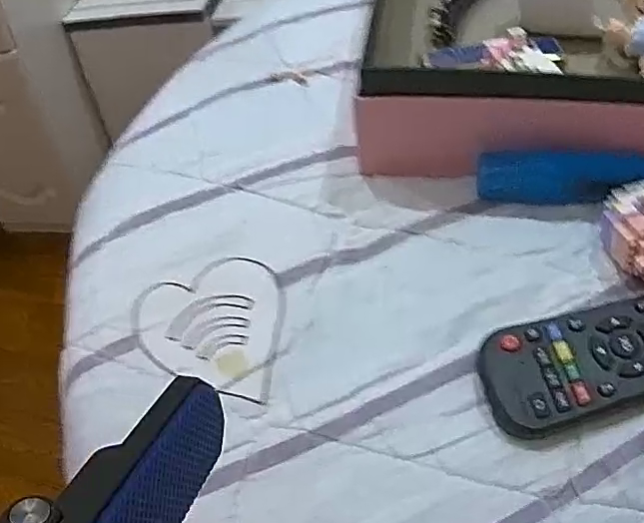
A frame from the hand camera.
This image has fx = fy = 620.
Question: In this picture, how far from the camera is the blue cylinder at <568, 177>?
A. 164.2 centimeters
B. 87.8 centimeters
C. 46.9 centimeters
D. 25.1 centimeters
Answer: D. 25.1 centimeters

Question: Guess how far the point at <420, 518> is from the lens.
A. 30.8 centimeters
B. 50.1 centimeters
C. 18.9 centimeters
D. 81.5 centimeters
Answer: C. 18.9 centimeters

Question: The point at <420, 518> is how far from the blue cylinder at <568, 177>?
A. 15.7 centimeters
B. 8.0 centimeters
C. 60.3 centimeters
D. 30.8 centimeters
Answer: A. 15.7 centimeters

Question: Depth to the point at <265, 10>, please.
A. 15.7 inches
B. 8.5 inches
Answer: A. 15.7 inches

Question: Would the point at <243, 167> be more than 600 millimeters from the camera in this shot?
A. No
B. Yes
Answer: A. No

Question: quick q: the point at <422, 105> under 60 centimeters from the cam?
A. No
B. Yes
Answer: B. Yes

